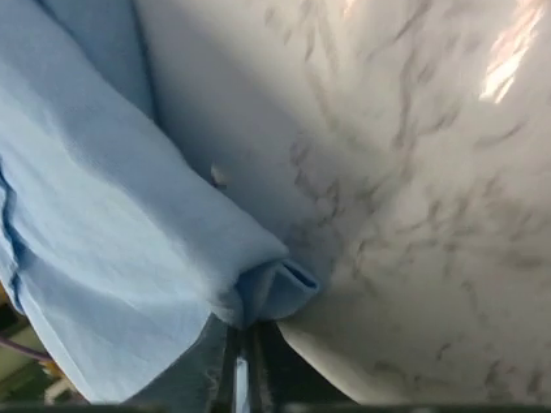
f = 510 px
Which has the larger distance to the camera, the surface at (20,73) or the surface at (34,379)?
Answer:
The surface at (34,379)
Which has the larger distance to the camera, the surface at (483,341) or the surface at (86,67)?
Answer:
The surface at (86,67)
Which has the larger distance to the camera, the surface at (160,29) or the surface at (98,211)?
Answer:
The surface at (98,211)
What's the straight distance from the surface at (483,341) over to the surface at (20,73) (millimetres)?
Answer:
~119 millimetres
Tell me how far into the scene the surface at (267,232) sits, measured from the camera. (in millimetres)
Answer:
~111 millimetres
